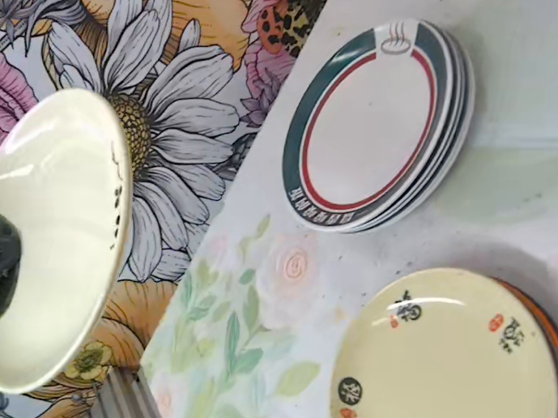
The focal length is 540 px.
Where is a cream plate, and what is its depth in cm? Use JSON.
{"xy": [57, 177], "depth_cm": 30.0}
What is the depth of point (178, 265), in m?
0.752
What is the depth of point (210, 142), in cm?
71.0
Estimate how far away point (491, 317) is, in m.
0.337
